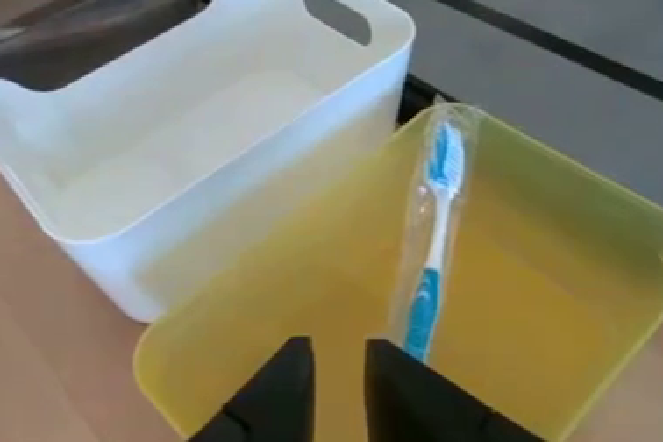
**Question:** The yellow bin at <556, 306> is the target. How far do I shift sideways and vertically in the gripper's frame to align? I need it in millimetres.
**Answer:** Right 114 mm and down 55 mm.

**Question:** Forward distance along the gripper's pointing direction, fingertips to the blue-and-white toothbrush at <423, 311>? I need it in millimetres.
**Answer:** Approximately 114 mm.

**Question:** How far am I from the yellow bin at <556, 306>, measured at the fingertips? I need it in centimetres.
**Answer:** approx 19.5 cm

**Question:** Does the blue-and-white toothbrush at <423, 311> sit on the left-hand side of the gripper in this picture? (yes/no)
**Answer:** No.

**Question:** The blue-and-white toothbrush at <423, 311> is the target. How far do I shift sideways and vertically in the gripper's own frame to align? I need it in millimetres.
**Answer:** Right 43 mm and down 42 mm.

